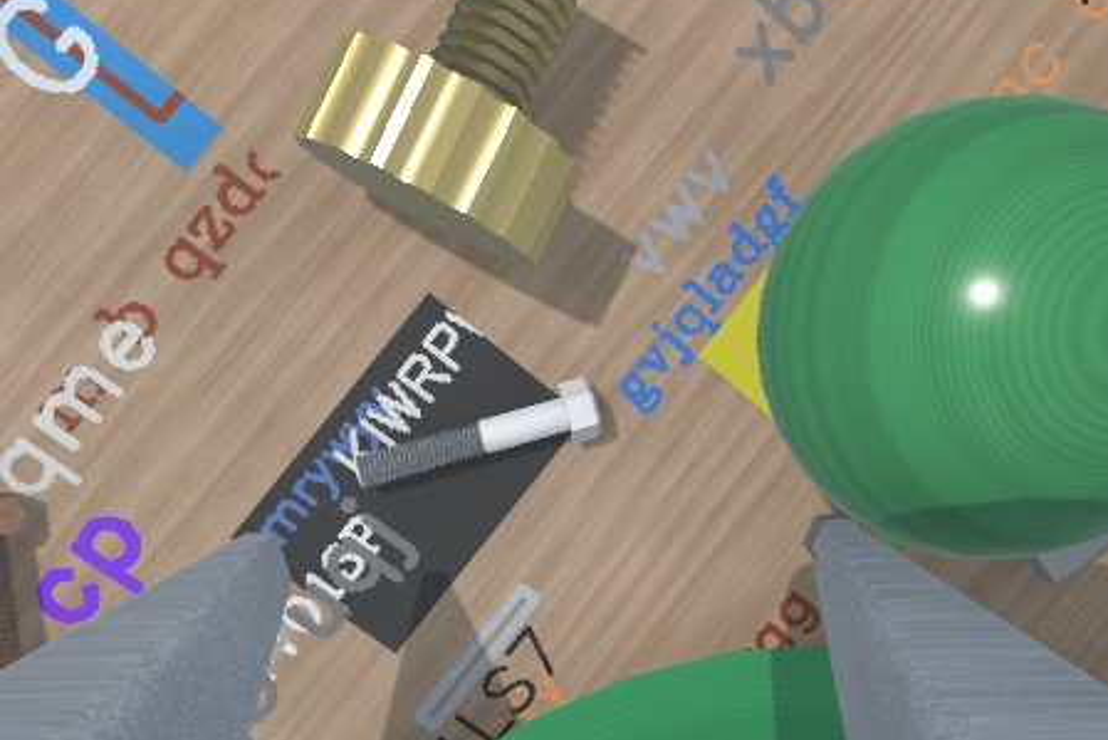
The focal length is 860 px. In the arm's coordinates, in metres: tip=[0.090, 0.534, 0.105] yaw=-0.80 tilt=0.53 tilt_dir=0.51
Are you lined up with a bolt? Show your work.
Bolt: at (488, 436)
Going straight down, the gripper lands at: (536, 499)
Error right in the image: about -0.007 m
Error up in the image: about 0.013 m
Image right, in the arm's axes = (cos(yaw), sin(yaw)) = (cos(-0.80), sin(-0.80)) = (0.697, -0.717)
Image up, in the arm's axes = (-sin(yaw), cos(yaw)) = (0.717, 0.697)
Move = error right * image right + error up * image up = -0.007 * (0.697, -0.717) + 0.013 * (0.717, 0.697) = (0.004, 0.014) m
Target = tip + move = (0.090, 0.534) + (0.004, 0.014) = (0.094, 0.548) m
Length of the move = sqrt(0.004^2 + 0.014^2) = 0.015 m
Lined up (within 0.02 m)? 0.015 < 0.02, so yes
